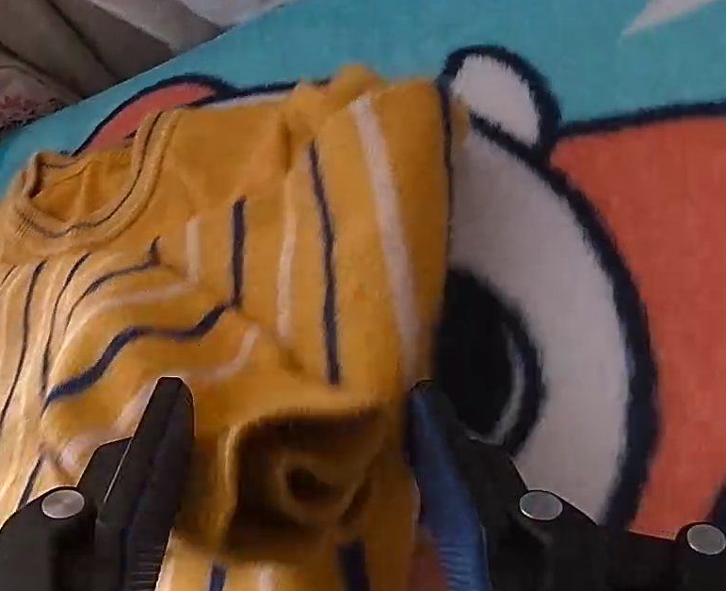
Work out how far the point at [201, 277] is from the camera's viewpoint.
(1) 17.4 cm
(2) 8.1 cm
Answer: (1)
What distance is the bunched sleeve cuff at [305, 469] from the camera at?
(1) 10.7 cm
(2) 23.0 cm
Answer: (1)
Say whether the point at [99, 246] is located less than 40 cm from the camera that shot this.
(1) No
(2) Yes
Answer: (2)
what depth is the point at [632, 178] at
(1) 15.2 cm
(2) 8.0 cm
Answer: (1)
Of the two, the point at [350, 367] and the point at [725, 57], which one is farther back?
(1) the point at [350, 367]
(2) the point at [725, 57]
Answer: (2)
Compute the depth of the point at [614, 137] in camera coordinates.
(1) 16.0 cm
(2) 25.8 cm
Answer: (1)
